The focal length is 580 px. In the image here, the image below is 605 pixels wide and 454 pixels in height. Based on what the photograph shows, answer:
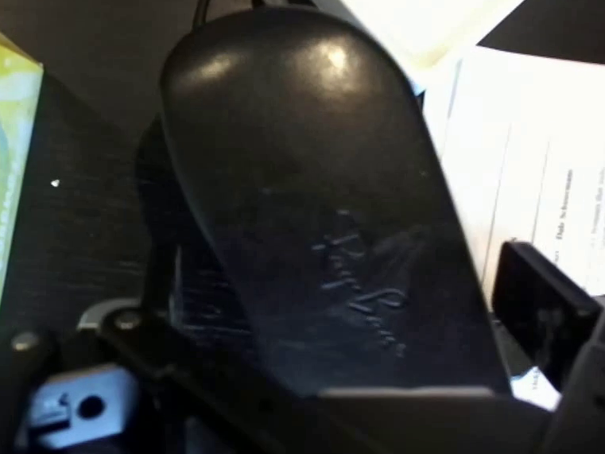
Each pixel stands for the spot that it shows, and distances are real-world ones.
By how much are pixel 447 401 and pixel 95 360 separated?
6.4cm

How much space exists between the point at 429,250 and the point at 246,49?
7.5cm

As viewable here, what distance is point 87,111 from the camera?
0.690 ft

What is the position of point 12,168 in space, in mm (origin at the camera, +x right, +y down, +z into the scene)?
(-99, -20, 189)

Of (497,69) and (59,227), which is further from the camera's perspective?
(497,69)

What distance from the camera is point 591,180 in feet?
0.785

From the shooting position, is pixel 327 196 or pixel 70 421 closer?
pixel 70 421

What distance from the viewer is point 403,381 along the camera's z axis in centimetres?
16.9

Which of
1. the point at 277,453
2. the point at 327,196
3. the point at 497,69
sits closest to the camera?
the point at 277,453

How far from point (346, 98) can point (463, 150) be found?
3.34 inches

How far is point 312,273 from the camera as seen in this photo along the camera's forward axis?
6.46 inches

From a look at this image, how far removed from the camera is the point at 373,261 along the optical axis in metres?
0.166

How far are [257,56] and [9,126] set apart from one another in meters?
0.086

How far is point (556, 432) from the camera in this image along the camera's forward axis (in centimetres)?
8.3

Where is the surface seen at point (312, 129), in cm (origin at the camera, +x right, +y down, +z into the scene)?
(0.2, -2.7, 16.1)

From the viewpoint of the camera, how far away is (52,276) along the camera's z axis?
211 millimetres

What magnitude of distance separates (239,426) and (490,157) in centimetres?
18.0

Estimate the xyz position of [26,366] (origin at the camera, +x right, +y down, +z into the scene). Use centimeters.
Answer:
(-4.7, 2.4, 9.6)

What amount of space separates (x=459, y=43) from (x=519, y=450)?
0.553ft

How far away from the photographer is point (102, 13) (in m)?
0.210

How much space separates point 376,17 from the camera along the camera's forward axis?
218 millimetres

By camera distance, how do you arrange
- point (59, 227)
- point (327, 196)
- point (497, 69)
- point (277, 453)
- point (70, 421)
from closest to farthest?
point (277, 453) < point (70, 421) < point (327, 196) < point (59, 227) < point (497, 69)

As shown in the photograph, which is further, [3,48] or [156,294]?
[3,48]
